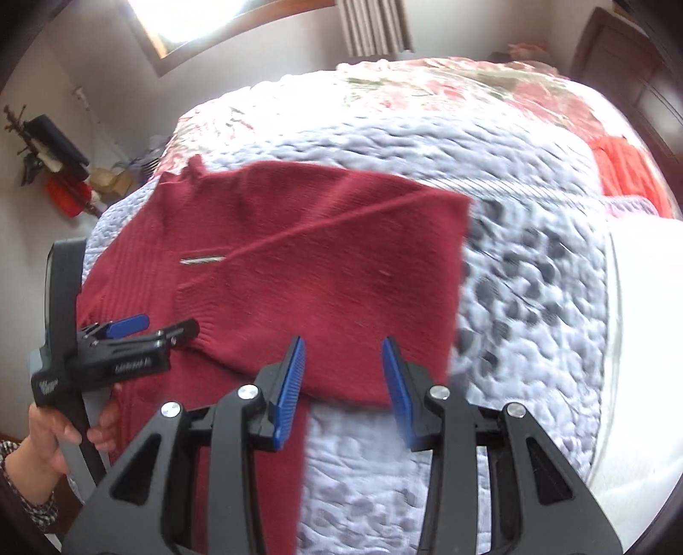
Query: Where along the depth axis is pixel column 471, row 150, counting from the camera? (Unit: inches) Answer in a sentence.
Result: Pixel column 471, row 150 has a depth from the camera of 8.0 in.
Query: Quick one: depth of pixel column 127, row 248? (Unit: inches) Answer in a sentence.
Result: Measured from the camera, pixel column 127, row 248 is 13.6 in away.
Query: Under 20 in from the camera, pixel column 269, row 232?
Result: yes
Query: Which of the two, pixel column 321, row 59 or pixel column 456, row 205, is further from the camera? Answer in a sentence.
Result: Checking pixel column 321, row 59 against pixel column 456, row 205, the farther from the camera turns out to be pixel column 321, row 59.
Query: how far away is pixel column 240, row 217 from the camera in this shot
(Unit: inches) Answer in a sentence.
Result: From the lens, pixel column 240, row 217 is about 10.2 in away.
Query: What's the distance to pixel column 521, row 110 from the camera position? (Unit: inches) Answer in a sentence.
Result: The camera's distance to pixel column 521, row 110 comes out to 21.4 in.
